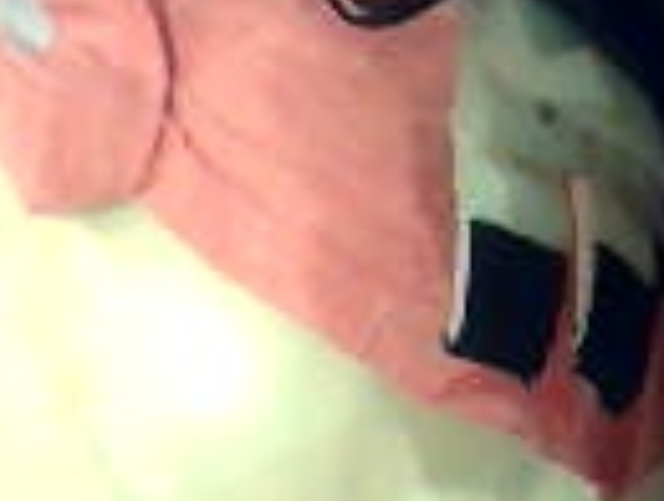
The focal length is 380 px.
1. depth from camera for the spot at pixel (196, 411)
16.0cm
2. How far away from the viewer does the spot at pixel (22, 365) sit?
14.7cm
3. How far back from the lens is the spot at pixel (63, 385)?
15.1cm
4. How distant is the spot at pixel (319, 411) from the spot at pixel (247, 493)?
5.4cm
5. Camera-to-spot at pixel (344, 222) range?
15.8cm
